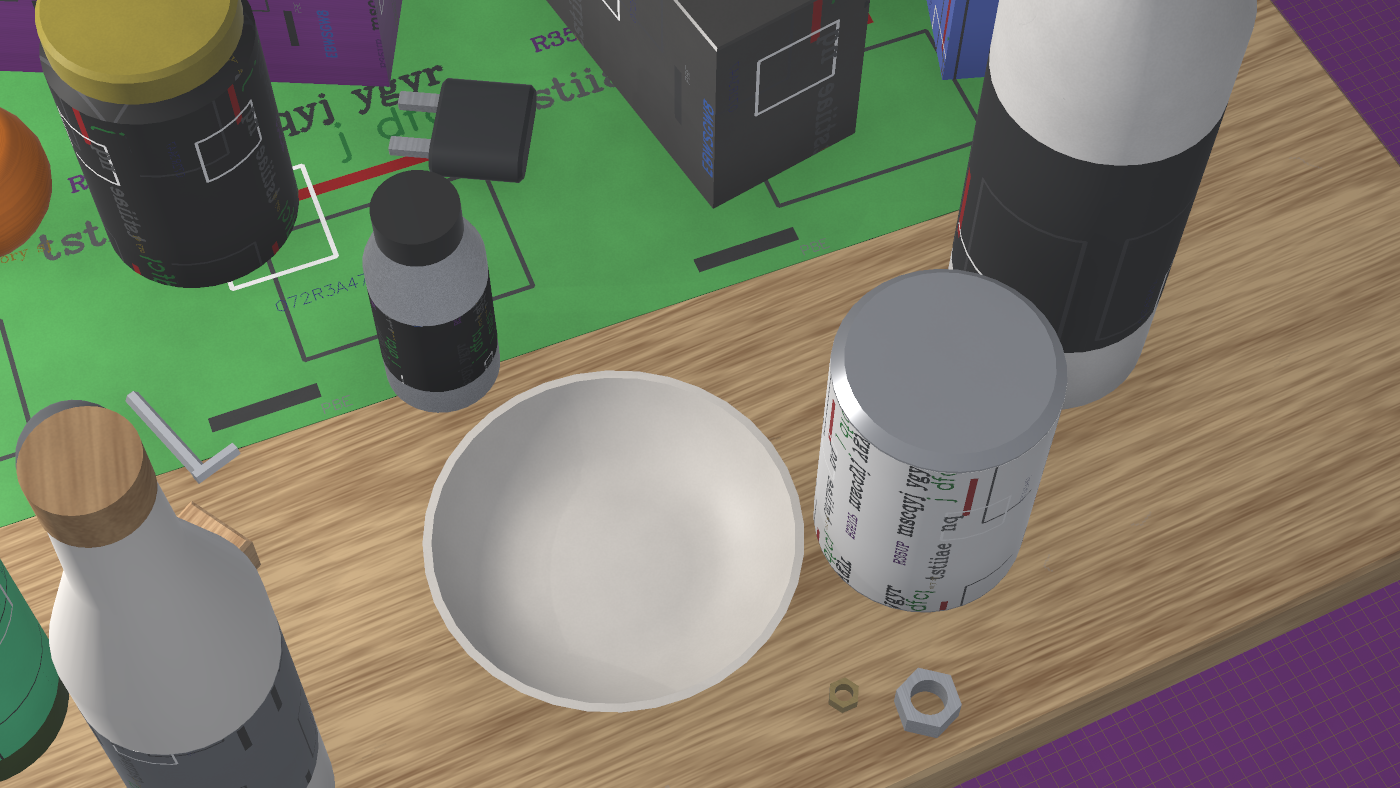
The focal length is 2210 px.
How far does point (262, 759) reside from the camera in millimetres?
645

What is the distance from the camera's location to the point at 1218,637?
0.762 metres

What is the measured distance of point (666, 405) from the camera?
78.2cm

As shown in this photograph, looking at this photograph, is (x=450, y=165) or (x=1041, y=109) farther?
(x=450, y=165)

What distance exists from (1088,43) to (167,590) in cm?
30.1

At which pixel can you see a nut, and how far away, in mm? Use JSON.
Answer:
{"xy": [843, 686], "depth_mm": 747}

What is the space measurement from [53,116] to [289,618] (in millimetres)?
243

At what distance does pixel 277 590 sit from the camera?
2.516 ft

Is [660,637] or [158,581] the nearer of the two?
[158,581]

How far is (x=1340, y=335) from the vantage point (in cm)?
82.3

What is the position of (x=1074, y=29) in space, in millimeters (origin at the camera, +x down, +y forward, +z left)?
(-106, 641, -109)

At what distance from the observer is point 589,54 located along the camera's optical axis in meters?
0.886

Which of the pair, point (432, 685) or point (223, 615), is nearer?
point (223, 615)

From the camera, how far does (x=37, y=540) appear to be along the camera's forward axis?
77.6 cm

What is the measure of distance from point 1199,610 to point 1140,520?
0.039 m

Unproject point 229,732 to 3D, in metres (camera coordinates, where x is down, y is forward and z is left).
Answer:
(0.094, 0.617, 0.131)

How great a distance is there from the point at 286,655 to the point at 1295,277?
1.358 feet

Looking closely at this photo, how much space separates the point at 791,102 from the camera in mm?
821
